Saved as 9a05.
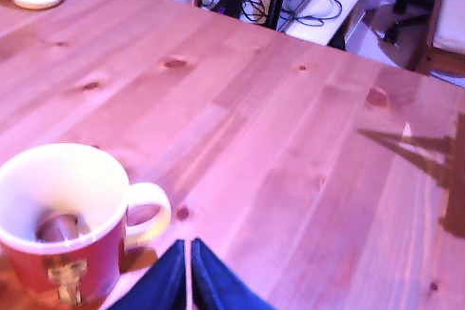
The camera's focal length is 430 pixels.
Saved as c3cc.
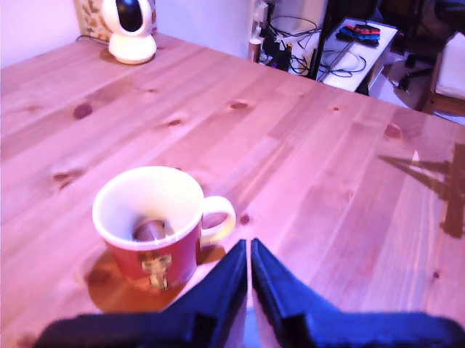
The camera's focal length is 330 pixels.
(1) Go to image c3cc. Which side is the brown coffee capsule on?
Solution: left
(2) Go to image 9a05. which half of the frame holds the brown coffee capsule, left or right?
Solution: left
